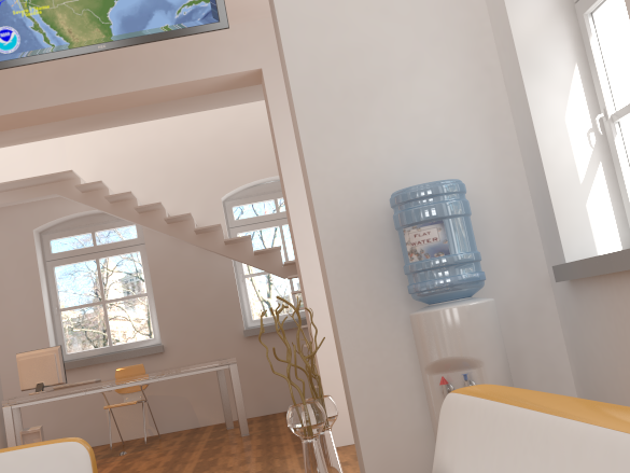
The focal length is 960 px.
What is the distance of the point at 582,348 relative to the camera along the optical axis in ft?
15.6

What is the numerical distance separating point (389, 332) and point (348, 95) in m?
1.26

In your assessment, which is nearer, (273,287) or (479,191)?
(479,191)

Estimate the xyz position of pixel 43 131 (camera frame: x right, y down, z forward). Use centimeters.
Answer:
(-284, -109, 979)

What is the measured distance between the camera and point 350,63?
5097 mm

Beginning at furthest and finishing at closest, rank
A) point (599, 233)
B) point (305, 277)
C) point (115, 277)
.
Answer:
point (115, 277) > point (305, 277) > point (599, 233)

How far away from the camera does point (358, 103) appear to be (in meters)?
5.08

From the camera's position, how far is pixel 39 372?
30.4 ft

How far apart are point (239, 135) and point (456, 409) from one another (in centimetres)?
888

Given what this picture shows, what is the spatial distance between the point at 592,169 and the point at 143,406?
6.78m

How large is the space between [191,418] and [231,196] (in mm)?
2709

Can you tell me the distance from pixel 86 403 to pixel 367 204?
7056 millimetres

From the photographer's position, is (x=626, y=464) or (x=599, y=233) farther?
(x=599, y=233)

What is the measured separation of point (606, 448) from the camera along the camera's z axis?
1.76 meters

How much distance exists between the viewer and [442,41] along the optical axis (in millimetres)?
5136

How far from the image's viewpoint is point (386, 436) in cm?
491

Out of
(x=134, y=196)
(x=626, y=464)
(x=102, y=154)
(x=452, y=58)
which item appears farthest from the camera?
(x=102, y=154)

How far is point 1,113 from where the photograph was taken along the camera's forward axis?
292 inches

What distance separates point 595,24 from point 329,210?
160 centimetres

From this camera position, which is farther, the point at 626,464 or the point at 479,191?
the point at 479,191

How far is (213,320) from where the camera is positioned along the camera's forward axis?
1127cm

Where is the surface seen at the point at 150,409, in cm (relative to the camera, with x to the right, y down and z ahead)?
(-181, 190, 1047)

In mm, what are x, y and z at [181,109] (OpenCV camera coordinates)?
(-1415, -1347, 9999)
